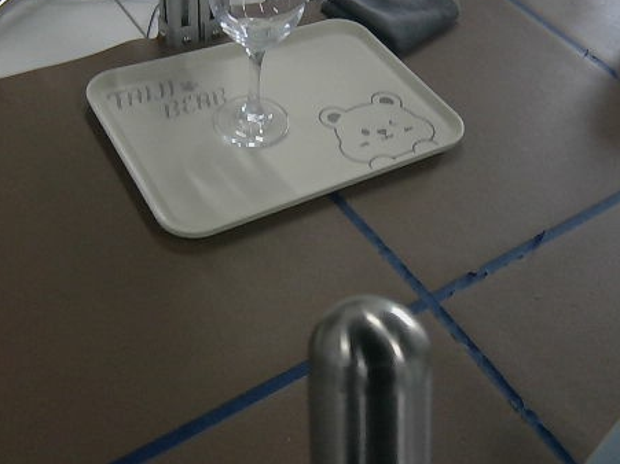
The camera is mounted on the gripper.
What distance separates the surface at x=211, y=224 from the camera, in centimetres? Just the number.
50.6

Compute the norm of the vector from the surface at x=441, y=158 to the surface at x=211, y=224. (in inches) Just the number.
9.0

